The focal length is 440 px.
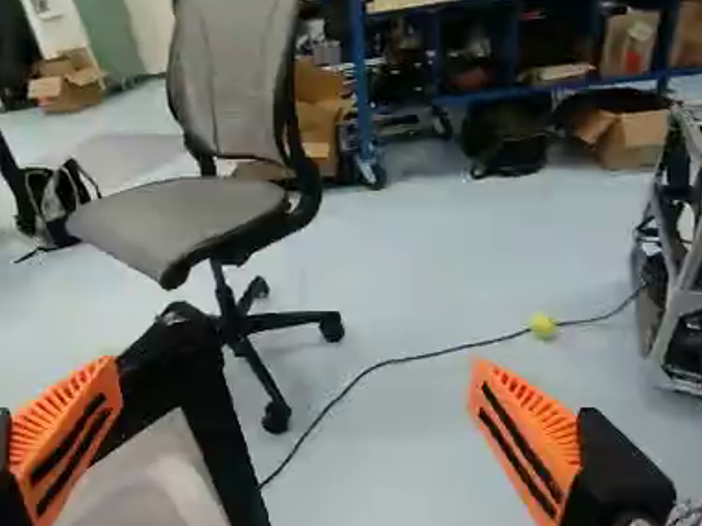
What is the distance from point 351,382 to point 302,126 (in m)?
1.487

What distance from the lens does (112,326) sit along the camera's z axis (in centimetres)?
155.6

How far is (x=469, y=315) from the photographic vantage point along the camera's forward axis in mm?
1473

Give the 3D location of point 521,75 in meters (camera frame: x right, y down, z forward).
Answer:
(0.804, -0.900, 2.252)

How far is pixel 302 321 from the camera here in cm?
135.3

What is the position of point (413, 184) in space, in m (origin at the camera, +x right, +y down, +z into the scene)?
(0.319, -0.410, 2.384)

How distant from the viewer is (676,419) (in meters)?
1.105

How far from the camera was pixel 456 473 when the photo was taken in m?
1.016

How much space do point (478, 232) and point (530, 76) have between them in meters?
0.877

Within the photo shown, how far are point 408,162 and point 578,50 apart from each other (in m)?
0.941

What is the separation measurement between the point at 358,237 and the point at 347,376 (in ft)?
2.661

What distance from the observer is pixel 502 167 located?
2376 mm

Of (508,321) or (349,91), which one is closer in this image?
(508,321)

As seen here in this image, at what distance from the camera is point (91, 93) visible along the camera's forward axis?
559.0cm

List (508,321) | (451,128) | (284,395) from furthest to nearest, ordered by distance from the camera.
(451,128)
(508,321)
(284,395)

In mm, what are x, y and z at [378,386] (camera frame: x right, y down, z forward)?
(73, 341, 1238)

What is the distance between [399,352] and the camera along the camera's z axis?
4.417 ft

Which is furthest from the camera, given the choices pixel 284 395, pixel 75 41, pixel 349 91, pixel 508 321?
pixel 75 41

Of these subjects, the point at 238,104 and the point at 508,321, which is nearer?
the point at 238,104

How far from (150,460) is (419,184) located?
2.276 meters

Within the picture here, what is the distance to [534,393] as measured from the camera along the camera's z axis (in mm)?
156

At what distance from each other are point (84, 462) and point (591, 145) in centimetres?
283.0

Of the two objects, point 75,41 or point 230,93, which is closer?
point 230,93
